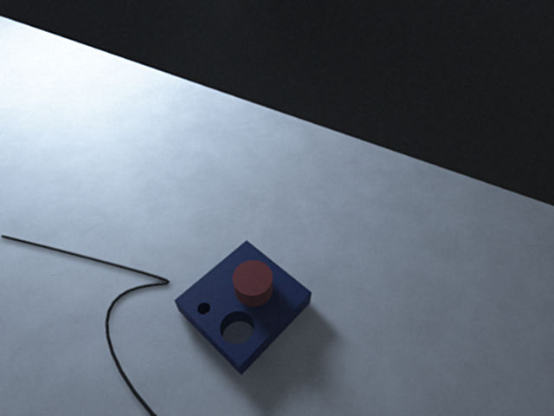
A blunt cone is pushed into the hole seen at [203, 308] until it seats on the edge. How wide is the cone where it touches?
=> About 1.7 cm
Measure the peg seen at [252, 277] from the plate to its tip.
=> About 3.1 cm
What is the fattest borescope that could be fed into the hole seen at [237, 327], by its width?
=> About 4.3 cm
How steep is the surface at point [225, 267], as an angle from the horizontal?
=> About 0 degrees
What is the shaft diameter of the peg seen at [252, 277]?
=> About 5.2 cm
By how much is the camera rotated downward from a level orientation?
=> About 50 degrees
